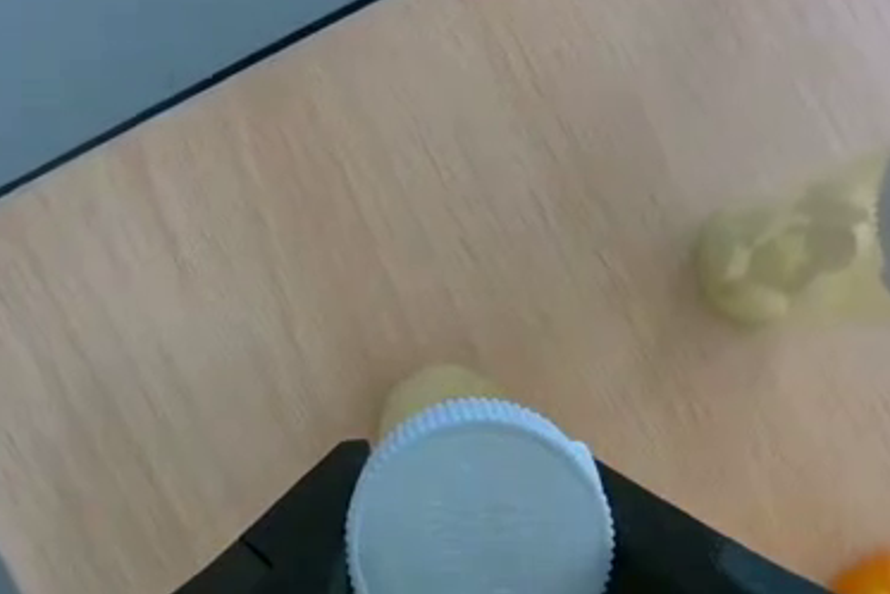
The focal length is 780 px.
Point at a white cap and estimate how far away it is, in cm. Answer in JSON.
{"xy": [480, 530], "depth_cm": 7.2}
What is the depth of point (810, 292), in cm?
11.8
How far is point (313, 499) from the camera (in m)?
0.086
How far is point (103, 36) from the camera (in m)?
0.180
